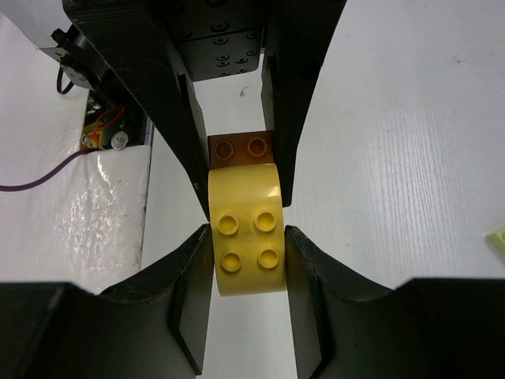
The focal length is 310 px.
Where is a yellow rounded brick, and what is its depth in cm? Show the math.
Position in the image: (245, 245)
Edges: (241, 165), (254, 293)
Apparent span = √((254 - 241)² + (293 - 165)²) = 129 px
True span ≈ 5.9 cm
Depth = focal length × true span / apparent span = 310 × 5.9 / 129 = 14.2 cm
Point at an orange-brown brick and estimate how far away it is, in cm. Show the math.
Position in the image: (240, 148)
Edges: (209, 152), (272, 146)
Apparent span = √((272 - 209)² + (152 - 146)²) = 63 px
True span ≈ 3.0 cm
Depth = focal length × true span / apparent span = 310 × 3.0 / 63 = 14.8 cm
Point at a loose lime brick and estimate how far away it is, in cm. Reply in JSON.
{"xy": [498, 239], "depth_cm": 29.7}
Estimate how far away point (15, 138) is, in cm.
54.2
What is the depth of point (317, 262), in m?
0.095
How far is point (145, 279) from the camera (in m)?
0.083
